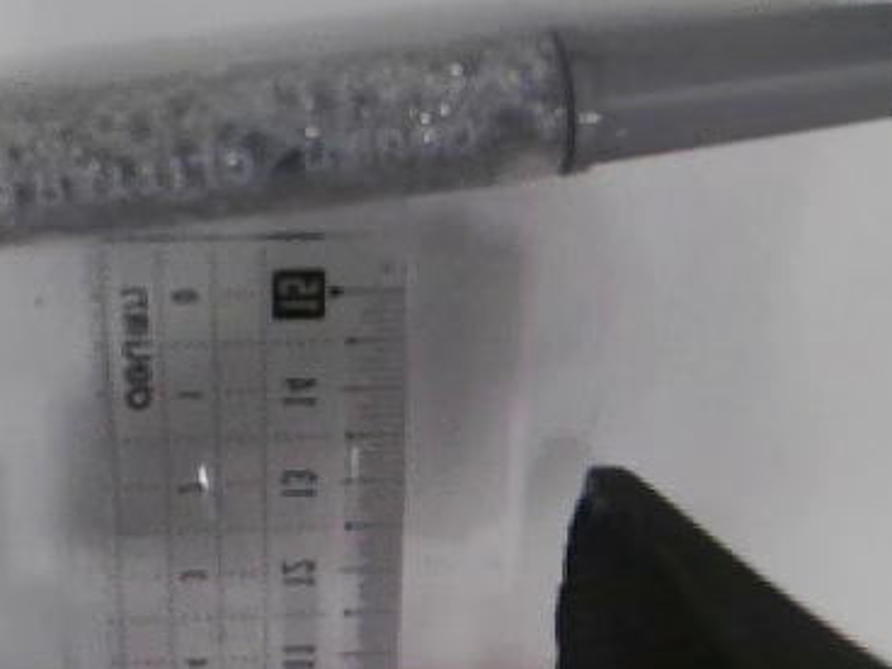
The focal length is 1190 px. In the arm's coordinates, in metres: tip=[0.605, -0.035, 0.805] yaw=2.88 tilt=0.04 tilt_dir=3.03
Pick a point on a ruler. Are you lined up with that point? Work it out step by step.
Ruler: at (255, 452)
Where the gripper would land: (261, 508)
Error right in the image ≈ 0.000 m
Error up in the image ≈ 0.008 m
Image right, in the arm's axes = (cos(yaw), sin(yaw)) = (cos(2.88), sin(2.88)) = (-0.966, 0.259)
Image up, in the arm's axes = (-sin(yaw), cos(yaw)) = (-0.259, -0.966)
Move = error right * image right + error up * image up = 0.000 * (-0.966, 0.259) + 0.008 * (-0.259, -0.966) = (-0.002, -0.008) m
Target = tip + move = (0.605, -0.035) + (-0.002, -0.008) = (0.603, -0.043) m
Length of the move = sqrt((-0.002)^2 + (-0.008)^2) = 0.008 m
Lined up (within 0.02 m)? 0.008 < 0.02, so yes
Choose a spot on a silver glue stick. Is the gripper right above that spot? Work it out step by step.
Silver glue stick: at (100, 158)
Where the gripper would land: (261, 508)
Error right in the image ≈ -0.014 m
Error up in the image ≈ 0.038 m
Image right, in the arm's axes = (cos(yaw), sin(yaw)) = (cos(2.88), sin(2.88)) = (-0.966, 0.259)
Image up, in the arm's axes = (-sin(yaw), cos(yaw)) = (-0.259, -0.966)
Move = error right * image right + error up * image up = -0.014 * (-0.966, 0.259) + 0.038 * (-0.259, -0.966) = (0.004, -0.040) m
Target = tip + move = (0.605, -0.035) + (0.004, -0.040) = (0.609, -0.075) m
Length of the move = sqrt(0.004^2 + (-0.040)^2) = 0.040 m
Lined up (within 0.02 m)? 0.040 >= 0.02, so no
